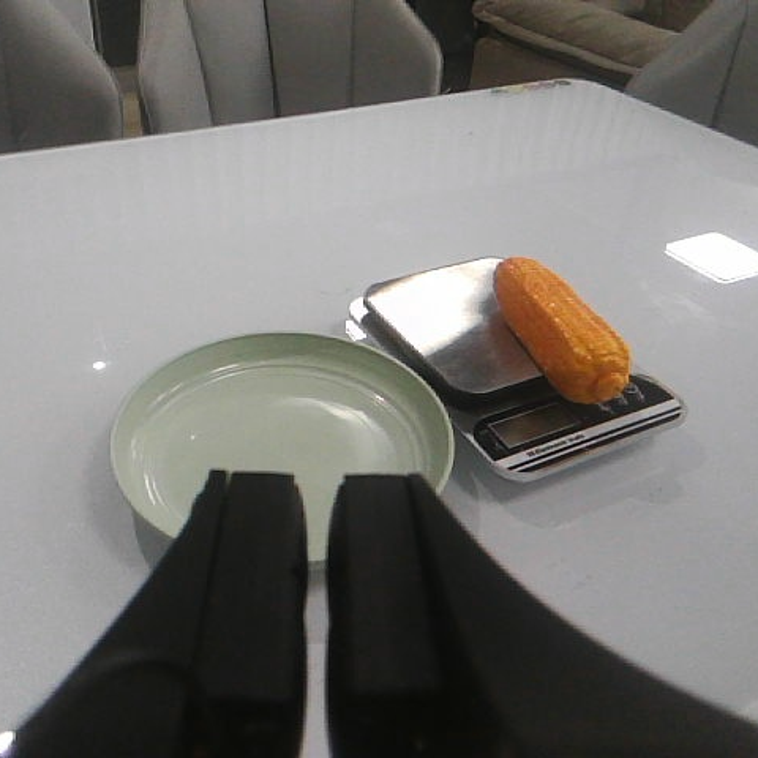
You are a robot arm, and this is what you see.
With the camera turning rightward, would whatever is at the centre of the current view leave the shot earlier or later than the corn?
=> earlier
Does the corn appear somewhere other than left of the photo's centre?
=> yes
